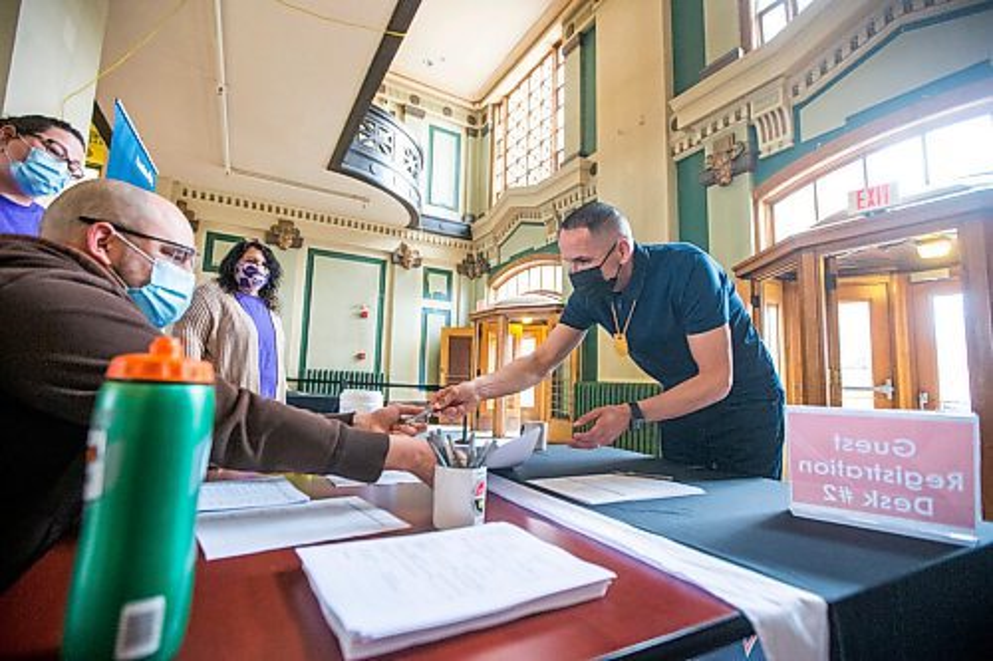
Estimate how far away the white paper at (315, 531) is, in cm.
70.7
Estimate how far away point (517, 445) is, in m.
1.096
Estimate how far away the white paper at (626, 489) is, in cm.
99.3
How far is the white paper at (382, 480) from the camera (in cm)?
108.1
